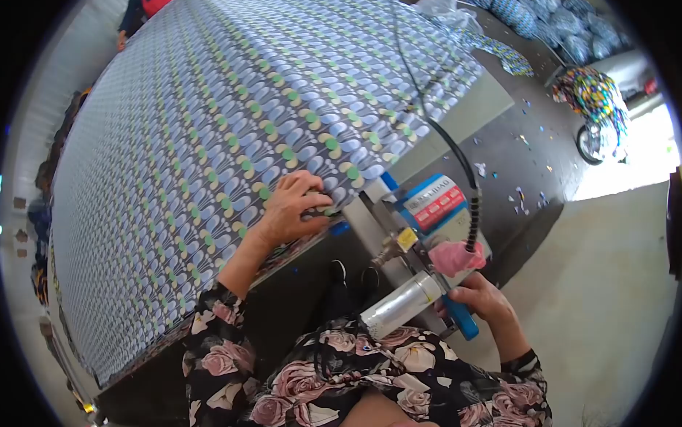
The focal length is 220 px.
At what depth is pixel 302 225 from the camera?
1.166 ft

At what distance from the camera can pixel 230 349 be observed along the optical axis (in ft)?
0.788

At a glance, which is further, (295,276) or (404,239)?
(295,276)

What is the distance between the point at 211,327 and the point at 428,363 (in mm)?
307

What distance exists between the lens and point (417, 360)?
0.220 metres

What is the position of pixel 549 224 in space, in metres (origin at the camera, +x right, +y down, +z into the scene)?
(1.465, 0.056, 1.053)

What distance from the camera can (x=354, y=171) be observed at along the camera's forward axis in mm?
387

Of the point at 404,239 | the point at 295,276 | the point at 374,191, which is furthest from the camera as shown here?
the point at 295,276

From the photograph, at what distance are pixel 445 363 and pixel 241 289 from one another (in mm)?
313

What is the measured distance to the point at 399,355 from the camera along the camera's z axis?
9.17 inches

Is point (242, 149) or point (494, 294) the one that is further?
point (242, 149)

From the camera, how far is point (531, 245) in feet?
3.434

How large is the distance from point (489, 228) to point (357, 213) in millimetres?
1168

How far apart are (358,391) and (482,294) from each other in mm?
227

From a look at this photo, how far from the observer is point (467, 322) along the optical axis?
272 mm

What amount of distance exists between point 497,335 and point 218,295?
461 millimetres

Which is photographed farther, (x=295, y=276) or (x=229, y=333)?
(x=295, y=276)

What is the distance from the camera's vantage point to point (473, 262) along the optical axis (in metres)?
0.183

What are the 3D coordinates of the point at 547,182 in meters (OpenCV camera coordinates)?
(1.562, -0.256, 1.139)

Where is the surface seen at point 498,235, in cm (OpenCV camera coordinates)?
(98.7, 12.5, 114.7)

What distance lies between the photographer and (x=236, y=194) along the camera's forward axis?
402 mm

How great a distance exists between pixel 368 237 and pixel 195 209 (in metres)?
0.363

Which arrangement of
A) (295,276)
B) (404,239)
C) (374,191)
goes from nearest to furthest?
(404,239) < (374,191) < (295,276)
